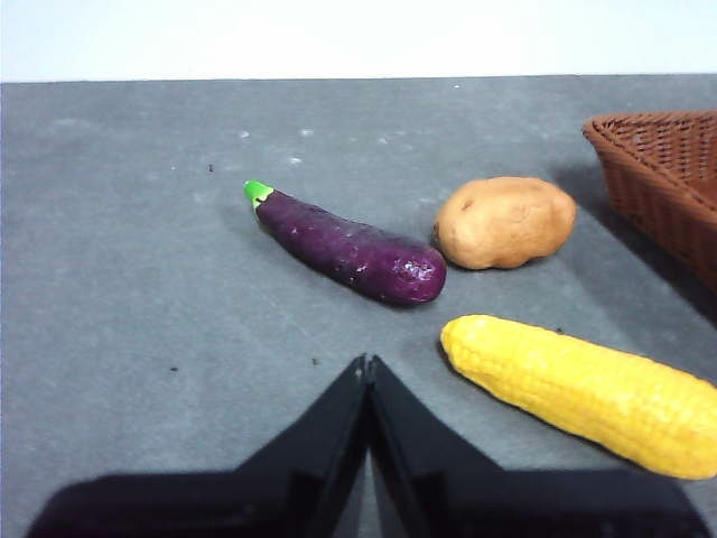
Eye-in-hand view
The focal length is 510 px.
**Question:** Which side edge, right or left, would the potato leave the frame through if it took the shortest horizontal path out?
**Answer:** right

**Question:** Compared with the spot now at the image centre, does the basket at x=661, y=142 slip out of the picture earlier or later when the camera turns left?
**Answer:** earlier

